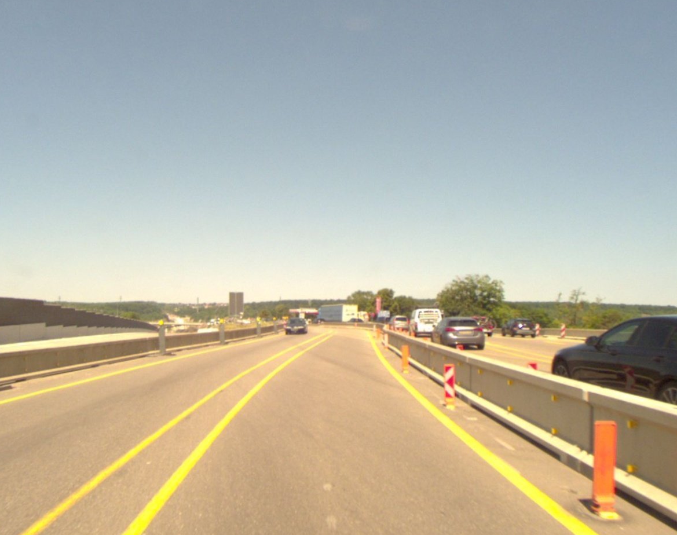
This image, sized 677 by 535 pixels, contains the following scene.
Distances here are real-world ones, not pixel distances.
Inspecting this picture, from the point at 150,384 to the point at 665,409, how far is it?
1062 centimetres

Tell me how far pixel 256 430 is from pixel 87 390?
6.23 m

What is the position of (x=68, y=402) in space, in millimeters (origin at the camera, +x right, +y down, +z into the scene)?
(-5502, 2696, 9818)

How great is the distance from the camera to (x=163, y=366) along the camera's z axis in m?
17.1

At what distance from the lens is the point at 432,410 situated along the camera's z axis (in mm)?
8999

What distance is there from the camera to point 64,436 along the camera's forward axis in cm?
693

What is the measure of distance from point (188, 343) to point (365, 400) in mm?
17045

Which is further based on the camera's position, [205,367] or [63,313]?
[63,313]

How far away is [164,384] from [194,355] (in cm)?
993

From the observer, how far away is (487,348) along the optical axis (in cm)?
2492

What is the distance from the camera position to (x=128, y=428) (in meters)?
7.56

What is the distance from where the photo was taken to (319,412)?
885 cm

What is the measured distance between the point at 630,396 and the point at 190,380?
32.2 ft

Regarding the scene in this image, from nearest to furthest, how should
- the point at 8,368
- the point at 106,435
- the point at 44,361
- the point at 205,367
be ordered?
the point at 106,435
the point at 8,368
the point at 44,361
the point at 205,367

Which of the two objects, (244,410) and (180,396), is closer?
(244,410)

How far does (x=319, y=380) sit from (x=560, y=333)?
36.7 meters

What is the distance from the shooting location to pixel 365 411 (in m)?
8.86

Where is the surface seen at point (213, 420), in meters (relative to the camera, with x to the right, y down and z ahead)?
(-2.09, 2.47, 8.14)

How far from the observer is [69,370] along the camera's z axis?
14.6m

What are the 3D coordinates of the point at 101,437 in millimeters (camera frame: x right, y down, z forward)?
(-3367, 2379, 6855)

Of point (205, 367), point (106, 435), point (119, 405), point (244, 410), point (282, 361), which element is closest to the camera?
point (106, 435)

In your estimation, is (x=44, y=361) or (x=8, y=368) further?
(x=44, y=361)

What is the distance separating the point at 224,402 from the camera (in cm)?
975
